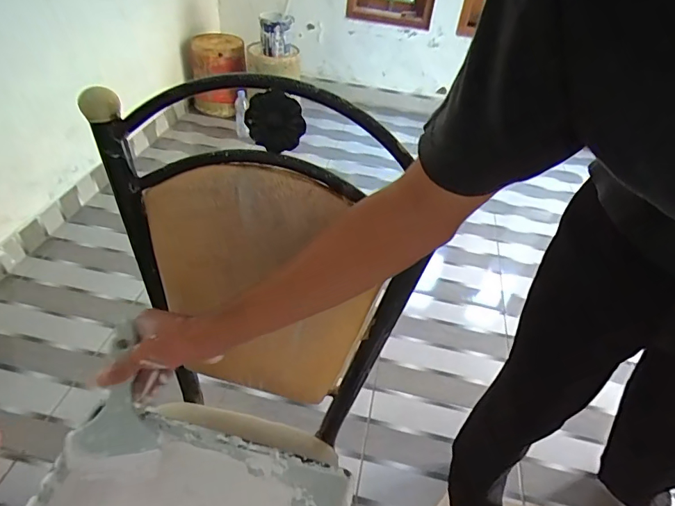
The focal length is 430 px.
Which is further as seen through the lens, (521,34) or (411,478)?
(411,478)

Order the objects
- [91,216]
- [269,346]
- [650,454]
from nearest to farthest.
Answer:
[269,346] → [650,454] → [91,216]

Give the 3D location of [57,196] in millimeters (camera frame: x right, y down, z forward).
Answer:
(-1167, -236, 1801)

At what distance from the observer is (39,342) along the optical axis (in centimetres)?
136.1

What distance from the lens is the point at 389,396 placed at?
1280 mm

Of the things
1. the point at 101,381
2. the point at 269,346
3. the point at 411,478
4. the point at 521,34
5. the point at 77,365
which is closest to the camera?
the point at 521,34

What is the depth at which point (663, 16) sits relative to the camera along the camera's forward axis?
231mm

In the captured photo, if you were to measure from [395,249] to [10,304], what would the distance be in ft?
5.136

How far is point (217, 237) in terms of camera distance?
0.494 m

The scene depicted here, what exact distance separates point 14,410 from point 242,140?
178.5 cm

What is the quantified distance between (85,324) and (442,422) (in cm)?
116.8

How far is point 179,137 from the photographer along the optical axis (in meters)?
2.423

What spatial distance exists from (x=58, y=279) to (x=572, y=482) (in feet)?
5.774

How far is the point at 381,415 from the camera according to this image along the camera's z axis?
1.239 m

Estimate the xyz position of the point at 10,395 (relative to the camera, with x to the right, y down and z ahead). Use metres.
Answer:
(-0.922, 0.401, 1.219)

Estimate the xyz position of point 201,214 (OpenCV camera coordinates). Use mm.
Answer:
(-152, -43, 485)

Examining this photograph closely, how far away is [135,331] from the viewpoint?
481 millimetres

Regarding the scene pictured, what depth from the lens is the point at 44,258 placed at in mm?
1633

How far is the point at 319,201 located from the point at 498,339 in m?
1.228

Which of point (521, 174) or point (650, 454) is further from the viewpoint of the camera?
point (650, 454)

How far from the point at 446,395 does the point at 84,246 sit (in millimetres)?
1456

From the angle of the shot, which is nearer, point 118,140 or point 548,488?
point 118,140

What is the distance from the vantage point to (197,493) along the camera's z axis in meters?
0.563
